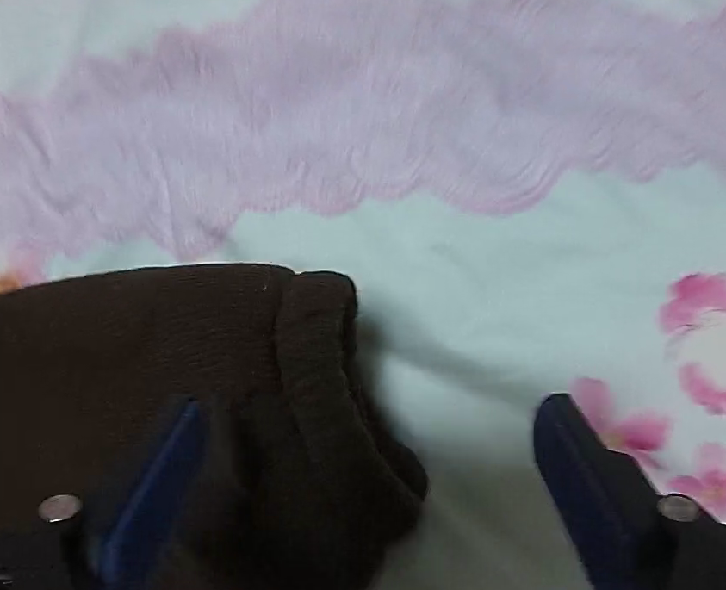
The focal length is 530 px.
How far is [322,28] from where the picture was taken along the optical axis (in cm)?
25.3

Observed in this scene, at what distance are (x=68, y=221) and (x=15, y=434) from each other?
0.13m

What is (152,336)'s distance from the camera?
171 millimetres

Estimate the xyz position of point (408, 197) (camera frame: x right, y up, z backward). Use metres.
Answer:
(0.020, 0.043, -0.236)

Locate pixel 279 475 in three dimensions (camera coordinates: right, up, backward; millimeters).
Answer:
(-26, -57, -161)

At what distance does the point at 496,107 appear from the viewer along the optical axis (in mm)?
236

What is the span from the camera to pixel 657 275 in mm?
212

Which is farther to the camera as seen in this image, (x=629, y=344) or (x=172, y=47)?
(x=172, y=47)

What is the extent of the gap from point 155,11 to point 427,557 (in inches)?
12.81

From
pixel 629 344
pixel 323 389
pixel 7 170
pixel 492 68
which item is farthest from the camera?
pixel 7 170

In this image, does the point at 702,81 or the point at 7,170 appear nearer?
the point at 702,81

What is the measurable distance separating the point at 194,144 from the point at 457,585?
9.49 inches

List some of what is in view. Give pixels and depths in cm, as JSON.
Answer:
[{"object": "bedspread", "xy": [448, 75], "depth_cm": 24.2}, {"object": "pants", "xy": [86, 394], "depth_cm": 17.1}, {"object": "elastic waistband", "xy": [326, 376], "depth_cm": 16.4}]

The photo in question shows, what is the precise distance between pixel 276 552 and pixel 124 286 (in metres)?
0.11

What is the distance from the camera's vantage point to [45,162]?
0.27 m

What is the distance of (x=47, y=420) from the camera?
171 mm

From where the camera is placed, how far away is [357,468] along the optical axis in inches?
6.47

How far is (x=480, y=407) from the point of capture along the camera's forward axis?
0.695 ft
